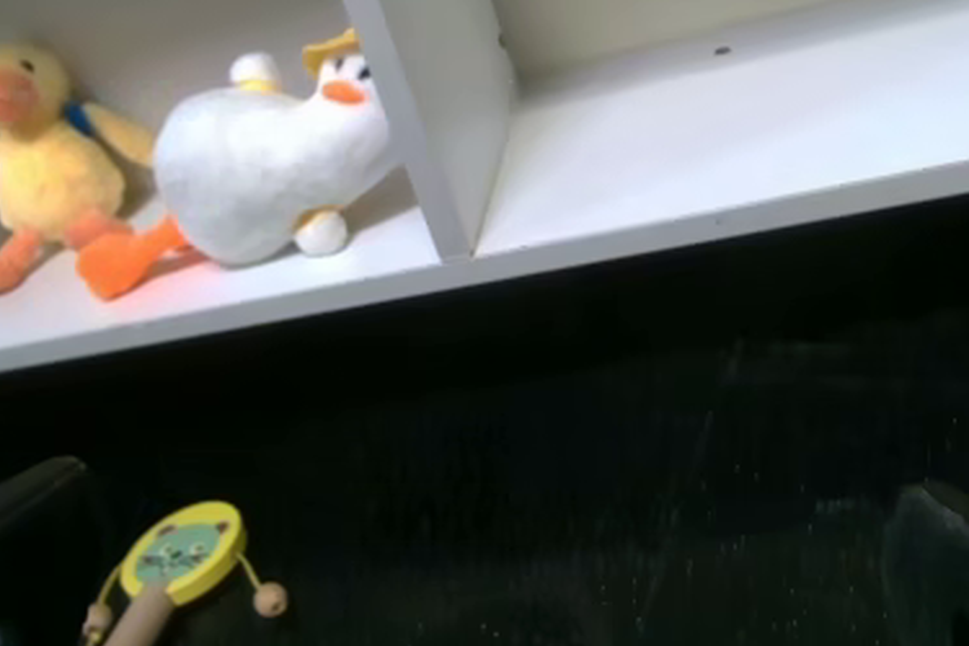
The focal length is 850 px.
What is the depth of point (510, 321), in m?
0.434
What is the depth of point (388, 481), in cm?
35.5
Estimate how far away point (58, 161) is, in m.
0.447
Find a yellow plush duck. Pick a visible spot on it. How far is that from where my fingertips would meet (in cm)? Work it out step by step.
Where the fingertips would meet: at (507, 482), depth ≈ 9.9 cm
Yellow plush duck: at (40, 158), depth ≈ 44.5 cm
Forward = object depth − fingertip depth = 44.5 − 9.9 = 34.6 cm
Right of the fingertips ≈ -24.6 cm
Down from the fingertips ≈ -6.4 cm
Distance = √(forward² + right² + down²) = √(34.6² + (-24.6)² + (-6.4)²) = 42.9 cm
